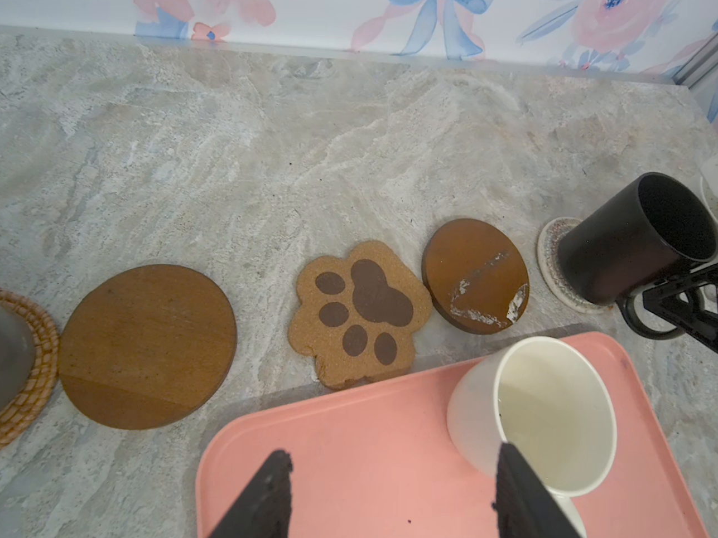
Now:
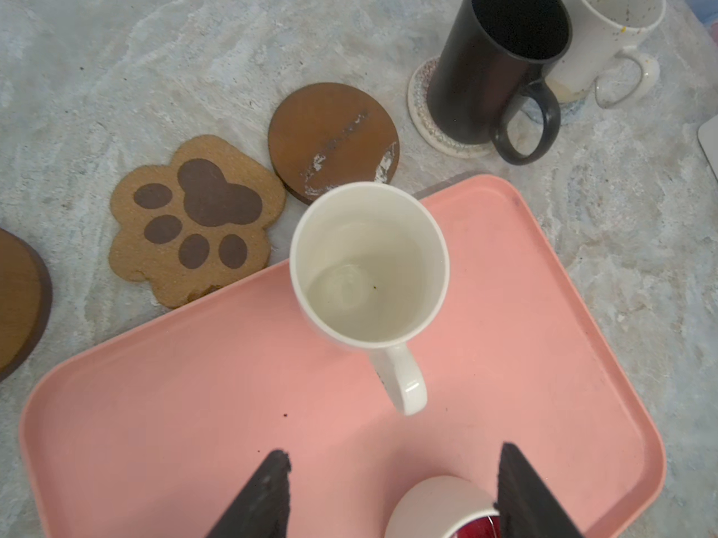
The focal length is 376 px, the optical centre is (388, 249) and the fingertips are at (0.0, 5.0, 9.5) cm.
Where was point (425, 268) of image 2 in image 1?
[580, 425]
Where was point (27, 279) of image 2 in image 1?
[225, 332]
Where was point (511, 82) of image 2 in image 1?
[655, 267]
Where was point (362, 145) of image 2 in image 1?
[499, 280]
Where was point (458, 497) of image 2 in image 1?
out of view
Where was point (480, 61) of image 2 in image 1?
[630, 242]
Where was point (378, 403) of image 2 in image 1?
[491, 532]
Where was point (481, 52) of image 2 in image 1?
[636, 237]
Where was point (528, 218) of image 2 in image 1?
[635, 383]
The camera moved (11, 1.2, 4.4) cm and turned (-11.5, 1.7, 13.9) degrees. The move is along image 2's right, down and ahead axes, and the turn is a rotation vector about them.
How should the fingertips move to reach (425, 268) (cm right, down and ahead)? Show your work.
In image 1: (580, 425)
Lens distortion: small
Without the rotation = (580, 425) rotated by (11.5, -1.7, -13.9) degrees = (581, 294)
Shift in x = 581 - 425 = 156 px
Pixels from centre = 581 - 388 = 193 px
Depth = (focal length * move right - pixels from centre * move ahead) / shift = (376 * 11 - 193 * 4.4) / 156 = (4136 - 849.2) / 156 = 3286.8 / 156 = 21.1 cm
Right of the camera = (x - centre x) * depth / focal length = (425 - 388) * 21.1 / 376 = 2.1 cm
Down from the camera = (y - centre y) * depth / focal length = (268 - 249) * 21.1 / 376 = 1.1 cm
Offset = (right, down, depth) - fingertips = (2.1, 1.1, 21.1) - (0.0, 5.0, 9.5) = (2.1, -3.9, 11.6) cm
Is that point where the fingertips would close? no
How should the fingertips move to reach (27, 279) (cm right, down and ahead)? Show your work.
In image 1: (225, 332)
Lens distortion: small
Without the rotation = (225, 332) rotated by (11.5, -1.7, -13.9) degrees = (233, 293)
Shift in x = 233 - 27 = 206 px
Pixels from centre = 233 - 388 = -155 px
Depth = (focal length * move right - pixels from centre * move ahead) / shift = (376 * 11 - (-155) * 4.4) / 206 = (4136 - (-682)) / 206 = 4818 / 206 = 23.4 cm
Right of the camera ~ -22.5 cm
Down from the camera ~ 1.7 cm
Offset = (right, down, depth) - fingertips = (-22.5, 1.7, 23.4) - (0.0, 5.0, 9.5) = (-22.5, -3.3, 13.9) cm
Is that point where the fingertips would close? no
